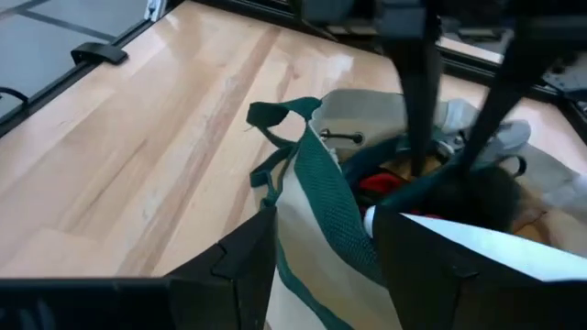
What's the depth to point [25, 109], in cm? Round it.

29 cm or so.

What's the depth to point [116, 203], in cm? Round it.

25 cm or so.

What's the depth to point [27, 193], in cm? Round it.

24 cm or so.

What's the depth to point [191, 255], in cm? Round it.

23 cm or so.

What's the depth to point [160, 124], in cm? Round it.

32 cm or so.

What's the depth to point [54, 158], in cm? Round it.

26 cm or so.

